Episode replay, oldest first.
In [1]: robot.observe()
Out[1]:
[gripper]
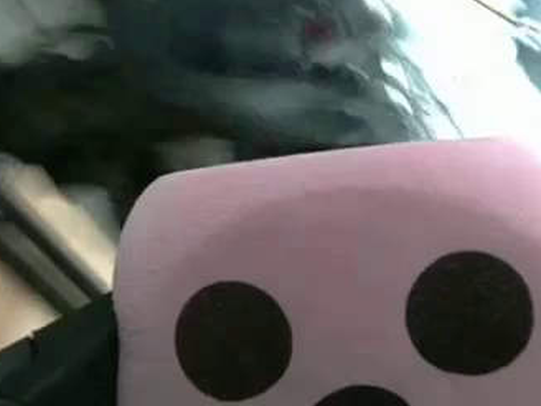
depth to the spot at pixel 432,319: 73 mm
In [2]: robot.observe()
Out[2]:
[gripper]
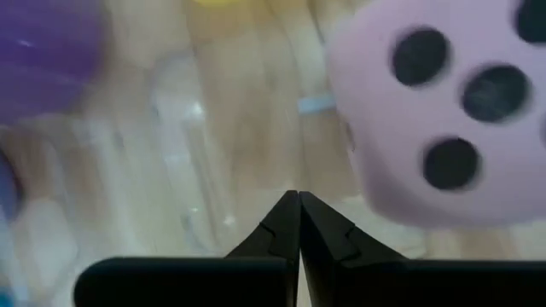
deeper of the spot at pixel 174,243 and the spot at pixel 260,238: the spot at pixel 174,243
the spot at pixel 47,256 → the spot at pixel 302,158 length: 223 mm
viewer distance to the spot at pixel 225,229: 190 mm
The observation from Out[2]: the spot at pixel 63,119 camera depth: 209 mm
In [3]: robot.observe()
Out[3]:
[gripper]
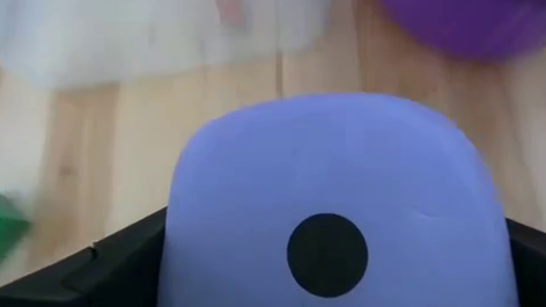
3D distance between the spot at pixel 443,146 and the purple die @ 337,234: 29 mm
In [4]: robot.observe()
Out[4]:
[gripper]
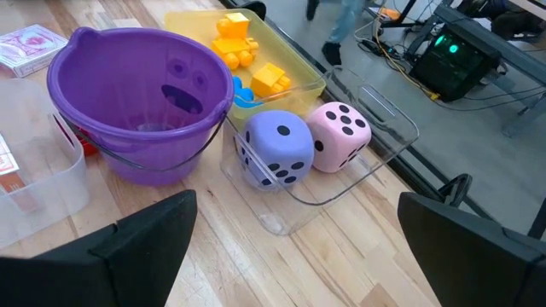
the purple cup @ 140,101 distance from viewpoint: 364 mm
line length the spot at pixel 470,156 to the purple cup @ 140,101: 2455 mm
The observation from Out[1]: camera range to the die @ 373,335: 75 mm
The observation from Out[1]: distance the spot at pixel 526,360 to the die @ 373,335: 21 mm
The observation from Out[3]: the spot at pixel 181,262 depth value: 78 mm
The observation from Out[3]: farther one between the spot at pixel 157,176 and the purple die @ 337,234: the spot at pixel 157,176
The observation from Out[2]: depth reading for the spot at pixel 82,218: 214 mm
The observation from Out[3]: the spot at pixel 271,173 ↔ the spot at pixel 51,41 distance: 218 mm
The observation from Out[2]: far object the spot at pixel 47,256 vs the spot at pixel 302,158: the spot at pixel 47,256
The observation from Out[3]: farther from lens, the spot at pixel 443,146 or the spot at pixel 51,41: the spot at pixel 51,41
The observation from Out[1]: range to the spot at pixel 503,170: 77 mm
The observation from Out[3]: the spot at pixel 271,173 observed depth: 79 mm
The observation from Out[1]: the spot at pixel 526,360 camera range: 71 mm
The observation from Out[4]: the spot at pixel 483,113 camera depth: 2632 mm
